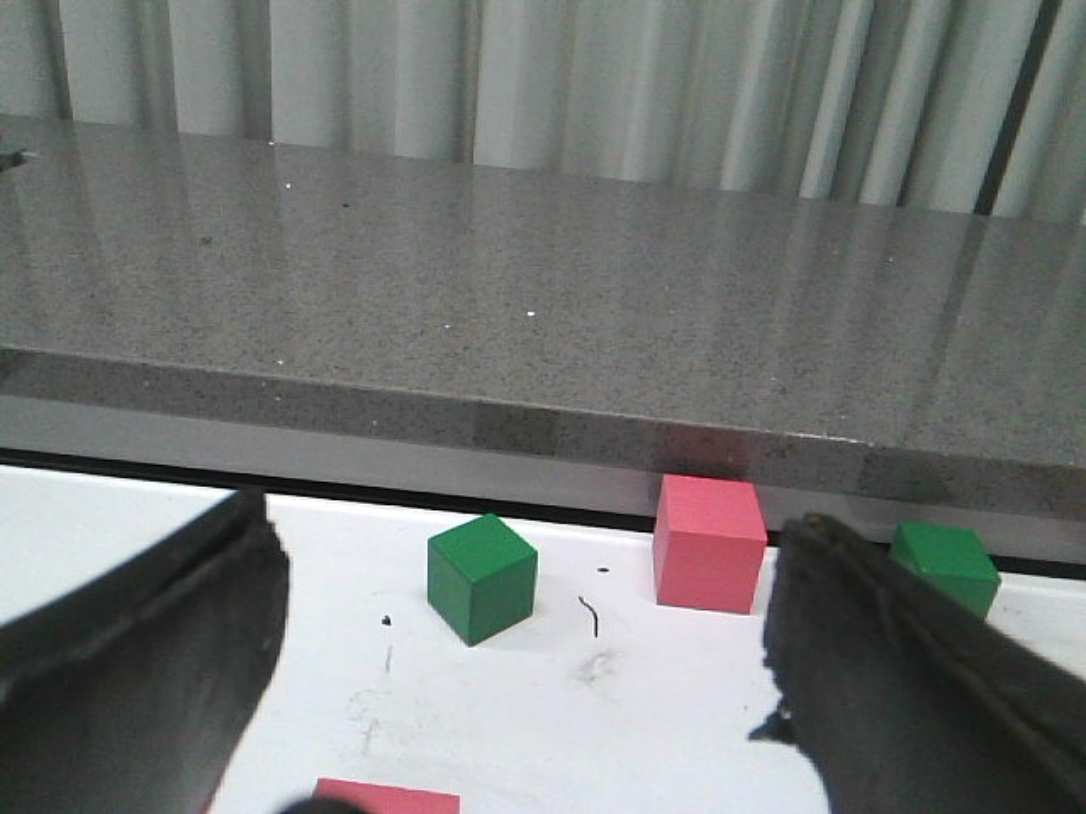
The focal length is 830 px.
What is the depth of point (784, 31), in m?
1.029
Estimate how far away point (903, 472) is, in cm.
55.4
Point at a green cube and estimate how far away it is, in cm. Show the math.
Location: (481, 567)
Edges: (458, 528), (507, 626)
Apparent size = √((507 − 458)² + (626 − 528)²) = 110 px
Physical size ≈ 6.5 cm
Depth = focal length × physical size ÷ apparent size = 830 × 6.5 ÷ 110 = 49.0 cm
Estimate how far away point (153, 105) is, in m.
1.161
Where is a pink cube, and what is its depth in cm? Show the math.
Location: (710, 526)
Edges: (703, 607), (716, 481)
Apparent size = √((716 − 703)² + (607 − 481)²) = 127 px
Physical size ≈ 8.1 cm
Depth = focal length × physical size ÷ apparent size = 830 × 8.1 ÷ 127 = 52.9 cm
